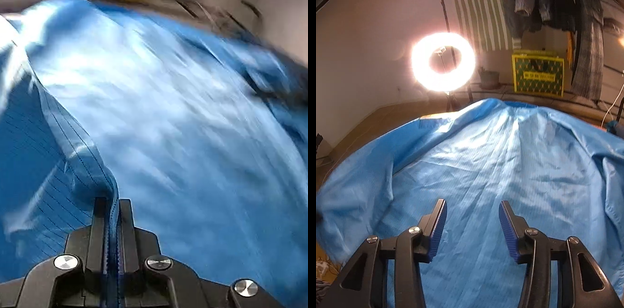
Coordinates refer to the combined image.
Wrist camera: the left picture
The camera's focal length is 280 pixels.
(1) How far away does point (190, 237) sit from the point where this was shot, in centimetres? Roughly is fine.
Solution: 29 centimetres
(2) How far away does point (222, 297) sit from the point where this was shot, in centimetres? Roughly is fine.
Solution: 8 centimetres
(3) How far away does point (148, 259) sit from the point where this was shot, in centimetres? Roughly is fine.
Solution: 9 centimetres
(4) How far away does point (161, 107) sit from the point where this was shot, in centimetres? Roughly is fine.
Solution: 43 centimetres
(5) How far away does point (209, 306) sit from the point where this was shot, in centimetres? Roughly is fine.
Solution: 7 centimetres
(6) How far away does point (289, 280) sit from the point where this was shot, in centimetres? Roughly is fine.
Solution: 30 centimetres
